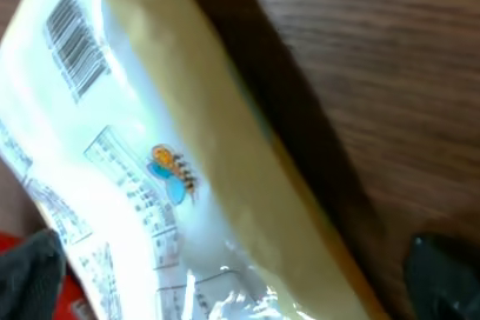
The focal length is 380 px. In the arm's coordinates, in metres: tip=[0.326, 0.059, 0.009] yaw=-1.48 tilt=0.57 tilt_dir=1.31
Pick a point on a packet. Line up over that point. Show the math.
Packet: pixel (168, 134)
Spot straight below the gripper: (235, 249)
Gap right in the image ~ -0.014 m
Gap up in the image ~ 0.029 m
Image right, in the arm's axes = (cos(yaw), sin(yaw)) = (cos(-1.48), sin(-1.48)) = (0.091, -0.996)
Image up, in the arm's axes = (-sin(yaw), cos(yaw)) = (0.996, 0.091)
Move = gap right * image right + gap up * image up = -0.014 * (0.091, -0.996) + 0.029 * (0.996, 0.091) = (0.028, 0.017) m
Target = tip + move = (0.326, 0.059) + (0.028, 0.017) = (0.354, 0.076) m
Length of the move = sqrt(0.028**2 + 0.017**2) = 0.033 m
Already lined up (within 0.02 m)? 0.033 >= 0.02, so no
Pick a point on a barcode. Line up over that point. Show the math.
Barcode: pixel (75, 47)
Spot straight below the gripper: (235, 249)
Gap right in the image ~ -0.044 m
Gap up in the image ~ 0.048 m
Image right, in the arm's axes = (cos(yaw), sin(yaw)) = (cos(-1.48), sin(-1.48)) = (0.091, -0.996)
Image up, in the arm's axes = (-sin(yaw), cos(yaw)) = (0.996, 0.091)
Move = gap right * image right + gap up * image up = -0.044 * (0.091, -0.996) + 0.048 * (0.996, 0.091) = (0.044, 0.048) m
Target = tip + move = (0.326, 0.059) + (0.044, 0.048) = (0.370, 0.107) m
Length of the move = sqrt(0.044**2 + 0.048**2) = 0.065 m
Already lined up (within 0.02 m)? 0.065 >= 0.02, so no
